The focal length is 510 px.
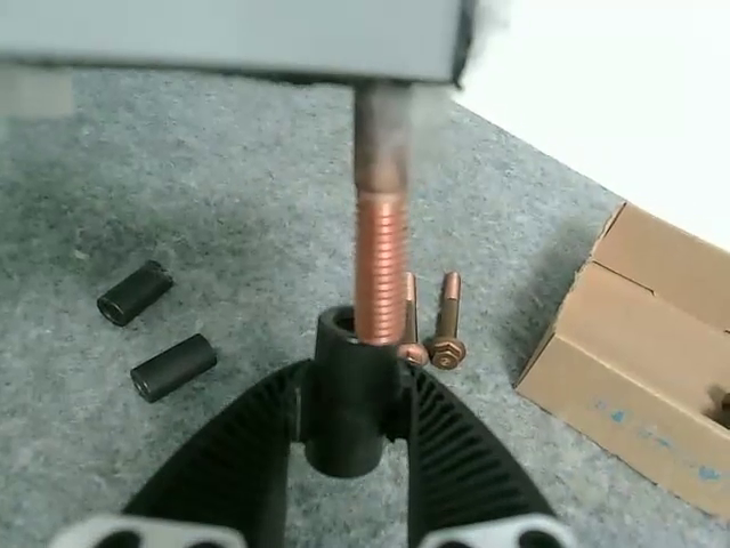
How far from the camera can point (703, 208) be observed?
420mm

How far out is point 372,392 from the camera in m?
0.110

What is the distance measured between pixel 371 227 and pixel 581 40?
410mm

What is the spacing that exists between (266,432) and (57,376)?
179mm

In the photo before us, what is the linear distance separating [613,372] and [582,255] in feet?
0.528

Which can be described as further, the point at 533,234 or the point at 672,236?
the point at 533,234

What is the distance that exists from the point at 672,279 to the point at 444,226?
0.516 feet

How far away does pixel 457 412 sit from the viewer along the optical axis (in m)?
0.107

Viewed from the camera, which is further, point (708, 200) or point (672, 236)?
point (708, 200)

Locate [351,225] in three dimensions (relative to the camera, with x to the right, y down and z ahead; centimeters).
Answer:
(-1.8, -3.3, 34.7)

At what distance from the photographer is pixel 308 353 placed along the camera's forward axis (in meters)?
0.266

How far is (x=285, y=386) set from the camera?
0.369 ft

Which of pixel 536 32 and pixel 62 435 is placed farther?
pixel 536 32

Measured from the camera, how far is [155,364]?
0.231m

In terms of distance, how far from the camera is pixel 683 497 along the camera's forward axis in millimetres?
251

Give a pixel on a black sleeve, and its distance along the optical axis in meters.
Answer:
(345, 394), 0.110 meters

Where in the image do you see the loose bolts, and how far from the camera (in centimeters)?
(449, 320), 29.4 centimeters

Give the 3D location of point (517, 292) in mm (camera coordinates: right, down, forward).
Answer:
(90, 12, 334)

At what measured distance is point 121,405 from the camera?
0.227 m
